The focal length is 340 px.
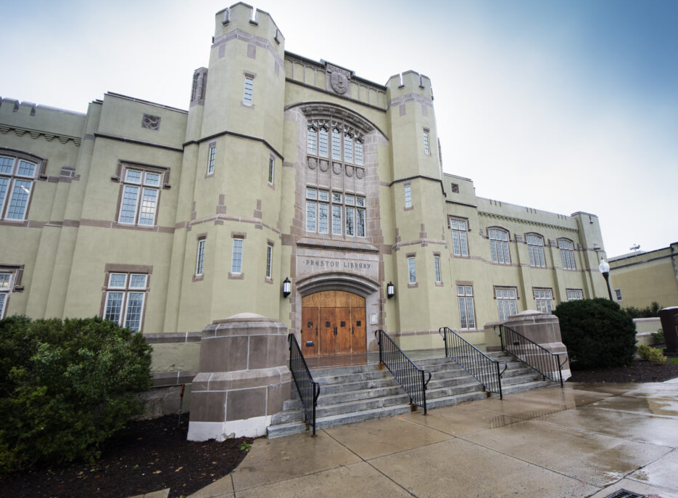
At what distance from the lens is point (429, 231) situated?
15.2m

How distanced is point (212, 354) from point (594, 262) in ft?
90.3

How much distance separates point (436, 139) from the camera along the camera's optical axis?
55.2 feet

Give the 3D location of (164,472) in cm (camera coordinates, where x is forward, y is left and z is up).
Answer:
(547, 277, -353)

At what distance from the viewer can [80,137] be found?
484 inches

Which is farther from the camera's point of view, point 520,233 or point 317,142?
point 520,233

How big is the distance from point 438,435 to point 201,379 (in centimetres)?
487

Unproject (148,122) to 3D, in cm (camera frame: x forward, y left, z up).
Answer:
(1296, 734, 489)

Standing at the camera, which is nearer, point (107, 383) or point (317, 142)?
point (107, 383)

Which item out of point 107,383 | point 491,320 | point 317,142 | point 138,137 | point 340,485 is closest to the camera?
point 340,485

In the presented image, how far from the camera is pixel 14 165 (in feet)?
38.0

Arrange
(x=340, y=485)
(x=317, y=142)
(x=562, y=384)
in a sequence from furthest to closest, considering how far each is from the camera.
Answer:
(x=317, y=142)
(x=562, y=384)
(x=340, y=485)

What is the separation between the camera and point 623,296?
34.4 m

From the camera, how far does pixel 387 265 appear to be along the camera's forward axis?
15300mm

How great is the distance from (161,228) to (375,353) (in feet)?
31.4

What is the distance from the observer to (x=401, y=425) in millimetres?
7117

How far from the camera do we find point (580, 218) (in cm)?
2502

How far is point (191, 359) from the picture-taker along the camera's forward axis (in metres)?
10.5

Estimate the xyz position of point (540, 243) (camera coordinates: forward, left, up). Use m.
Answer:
(23.28, -14.04, 0.41)

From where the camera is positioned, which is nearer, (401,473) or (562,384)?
(401,473)

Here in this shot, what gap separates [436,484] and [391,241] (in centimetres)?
1197

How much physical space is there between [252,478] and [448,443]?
325 centimetres

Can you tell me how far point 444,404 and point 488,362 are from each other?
3464 millimetres
